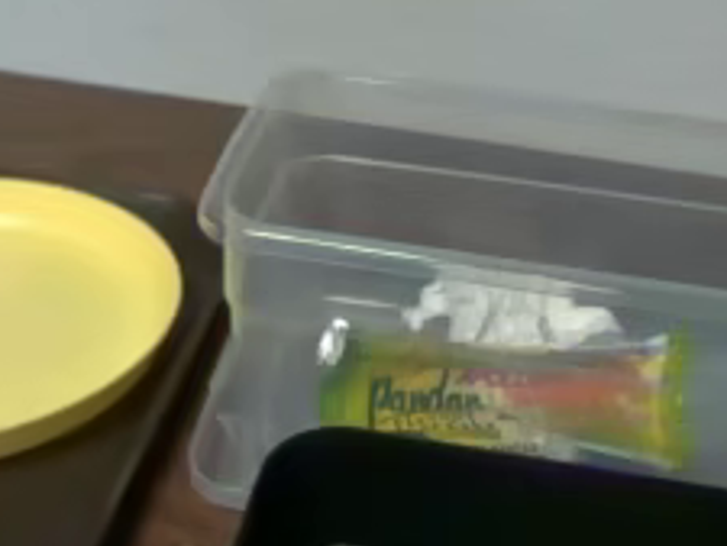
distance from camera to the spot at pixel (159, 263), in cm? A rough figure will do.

The camera is 42 cm from the spot at pixel (159, 263).

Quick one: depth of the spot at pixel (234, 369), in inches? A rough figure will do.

The depth is 15 in.

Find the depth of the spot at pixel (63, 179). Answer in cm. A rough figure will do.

It's roughly 52 cm from the lens.

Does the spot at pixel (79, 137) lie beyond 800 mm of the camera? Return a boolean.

False

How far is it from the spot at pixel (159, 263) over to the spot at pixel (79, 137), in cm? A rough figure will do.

Estimated: 18 cm.

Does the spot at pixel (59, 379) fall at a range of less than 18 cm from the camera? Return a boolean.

False

